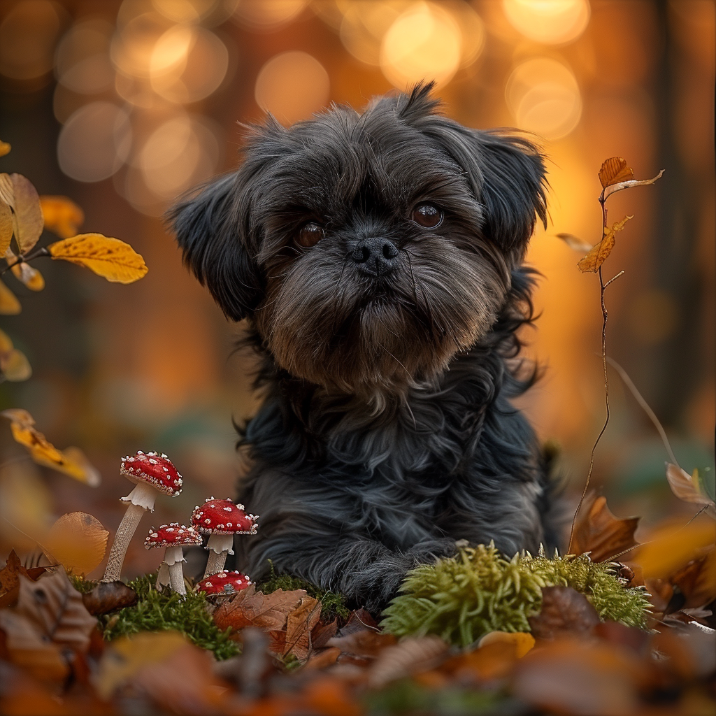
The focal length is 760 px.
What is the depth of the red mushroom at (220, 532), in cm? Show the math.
Endpoints: (211, 497), (211, 575)
Physical span ≈ 24.3 cm
Apparent span = 575 - 497 = 78 px
Distance = focal length × physical span / apparent span = 760 × 24.3 / 78 = 236.8 cm
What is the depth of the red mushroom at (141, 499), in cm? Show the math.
Endpoints: (138, 450), (118, 580)
Physical span ≈ 40.0 cm
Apparent span = √((138 - 118)² + (580 - 450)²) = 132 px
Distance = focal length × physical span / apparent span = 760 × 40.0 / 132 = 230.3 cm
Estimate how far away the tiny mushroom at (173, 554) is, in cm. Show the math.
Endpoints: (177, 522), (177, 592)
Physical span ≈ 21.1 cm
Apparent span = 592 - 522 = 70 px
Distance = focal length × physical span / apparent span = 760 × 21.1 / 70 = 229.1 cm
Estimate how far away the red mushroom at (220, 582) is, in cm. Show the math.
Endpoints: (199, 591), (247, 575)
Physical span ≈ 16.0 cm
Apparent span = √((247 - 199)² + (591 - 575)²) = 51 px
Distance = focal length × physical span / apparent span = 760 × 16.0 / 51 = 238.4 cm
